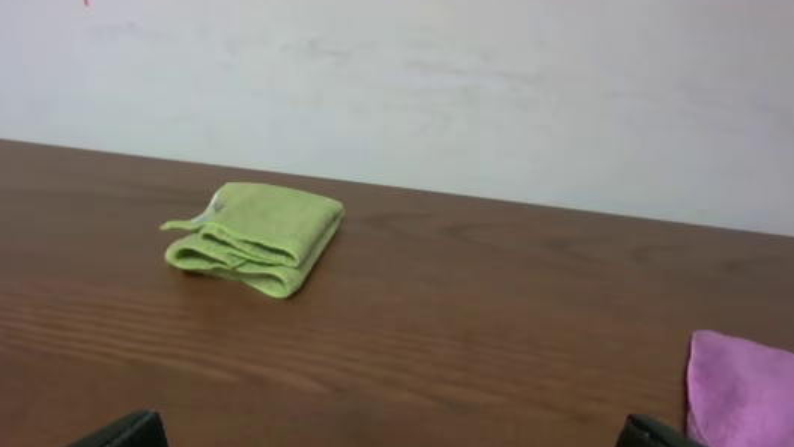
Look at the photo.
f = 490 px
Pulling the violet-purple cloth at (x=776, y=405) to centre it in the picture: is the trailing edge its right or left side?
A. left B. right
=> B
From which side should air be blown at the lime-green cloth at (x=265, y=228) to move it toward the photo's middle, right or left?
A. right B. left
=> B
